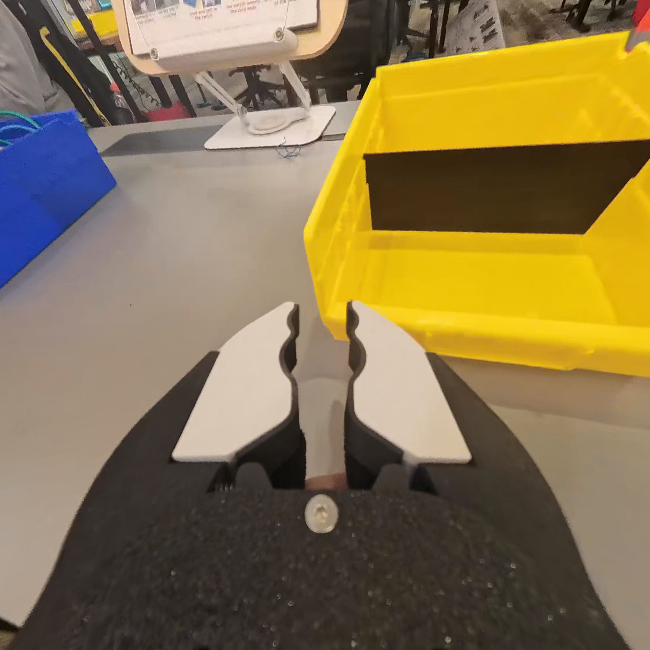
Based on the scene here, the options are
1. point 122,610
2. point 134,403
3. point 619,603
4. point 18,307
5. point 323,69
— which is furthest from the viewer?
point 323,69

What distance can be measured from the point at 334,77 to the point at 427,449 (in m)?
2.059

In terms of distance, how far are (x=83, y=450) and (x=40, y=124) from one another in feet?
1.729

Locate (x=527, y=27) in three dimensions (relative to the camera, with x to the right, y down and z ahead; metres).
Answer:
(2.246, -3.301, 3.023)

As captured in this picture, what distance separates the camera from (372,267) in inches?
10.16

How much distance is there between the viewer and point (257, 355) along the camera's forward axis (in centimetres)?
9.2

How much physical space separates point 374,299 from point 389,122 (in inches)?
9.01

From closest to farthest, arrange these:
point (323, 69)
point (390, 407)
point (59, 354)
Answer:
point (390, 407), point (59, 354), point (323, 69)

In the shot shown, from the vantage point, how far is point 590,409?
0.163m

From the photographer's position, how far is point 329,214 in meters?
0.163

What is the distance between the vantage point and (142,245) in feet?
1.134

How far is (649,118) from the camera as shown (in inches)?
7.58

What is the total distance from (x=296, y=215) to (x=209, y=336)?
0.184 meters

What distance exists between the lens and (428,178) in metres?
0.229

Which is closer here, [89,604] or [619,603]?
[89,604]

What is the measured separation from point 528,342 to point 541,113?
28.4cm

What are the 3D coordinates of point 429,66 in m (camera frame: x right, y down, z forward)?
(0.105, -0.259, 0.273)

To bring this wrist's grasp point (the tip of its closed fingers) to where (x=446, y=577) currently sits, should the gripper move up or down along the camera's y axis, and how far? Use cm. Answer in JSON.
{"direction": "down", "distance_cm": 4.9}

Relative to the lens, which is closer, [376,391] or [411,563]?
[411,563]

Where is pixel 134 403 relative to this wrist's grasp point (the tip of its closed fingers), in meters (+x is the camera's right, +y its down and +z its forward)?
(-0.147, 0.071, 0.069)

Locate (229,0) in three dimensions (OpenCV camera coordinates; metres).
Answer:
(-0.120, -0.407, 0.342)

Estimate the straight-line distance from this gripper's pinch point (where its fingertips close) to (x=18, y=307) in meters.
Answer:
0.381

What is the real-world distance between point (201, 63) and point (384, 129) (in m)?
0.282

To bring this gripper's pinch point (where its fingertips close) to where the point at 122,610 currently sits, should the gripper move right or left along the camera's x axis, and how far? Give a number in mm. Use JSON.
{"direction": "left", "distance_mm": 28}

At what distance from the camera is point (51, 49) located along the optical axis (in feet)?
3.054

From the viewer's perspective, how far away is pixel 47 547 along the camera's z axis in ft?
0.536

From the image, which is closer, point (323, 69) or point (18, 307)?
point (18, 307)
